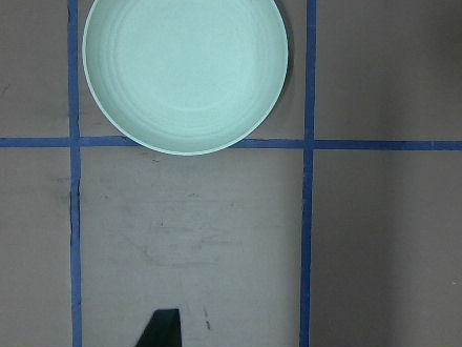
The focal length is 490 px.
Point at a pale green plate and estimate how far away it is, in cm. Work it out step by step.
Location: (186, 42)
Endpoints: (83, 51), (287, 51)
Apparent span = 287 - 83 = 204 px
Actual span ~ 19.8 cm
Distance from the camera = focal length * actual span / apparent span = 490 * 19.8 / 204 = 47.6 cm
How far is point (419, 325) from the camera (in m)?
0.526
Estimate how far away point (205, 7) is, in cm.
49.2
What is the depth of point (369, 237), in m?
0.518
